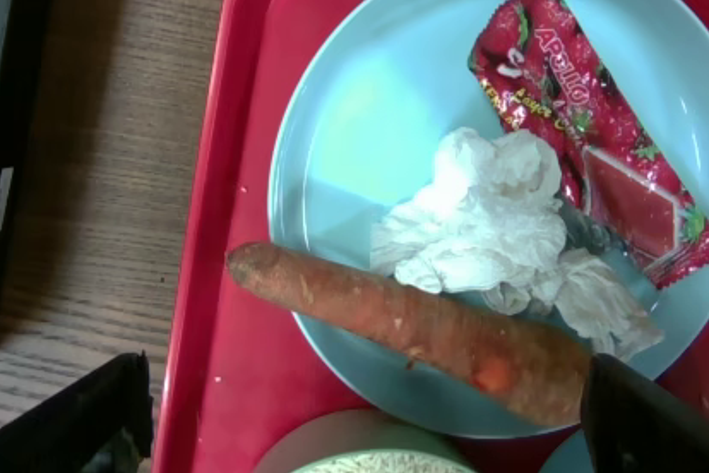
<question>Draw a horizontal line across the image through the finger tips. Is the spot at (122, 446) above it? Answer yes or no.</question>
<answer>no</answer>
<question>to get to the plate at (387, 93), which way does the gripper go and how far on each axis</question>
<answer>right 0.3 in, up 0.5 in and forward 5.2 in</answer>
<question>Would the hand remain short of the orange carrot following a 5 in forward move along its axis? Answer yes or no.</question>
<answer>no</answer>
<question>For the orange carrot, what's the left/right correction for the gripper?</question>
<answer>right 1.9 in</answer>
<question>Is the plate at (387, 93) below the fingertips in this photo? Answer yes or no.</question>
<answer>no</answer>
